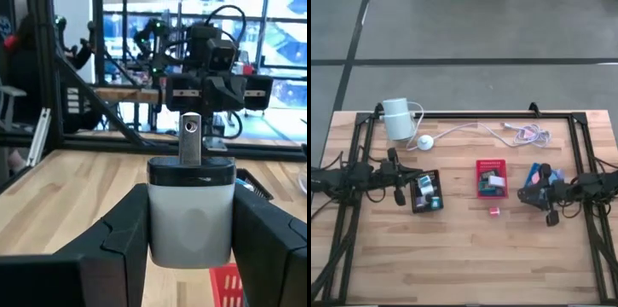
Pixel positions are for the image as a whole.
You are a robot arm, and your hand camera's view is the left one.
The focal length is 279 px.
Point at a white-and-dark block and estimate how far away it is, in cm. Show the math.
Position in the image: (188, 209)
Edge pixels: (191, 114), (191, 268)
Size in pixels = 268 - 114 = 154 px
Actual size ≈ 5.4 cm
Depth = focal length × actual size / size in pixels = 279 × 5.4 / 154 = 9.8 cm
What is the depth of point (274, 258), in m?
0.07
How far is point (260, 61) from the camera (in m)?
4.07
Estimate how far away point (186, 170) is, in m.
0.09
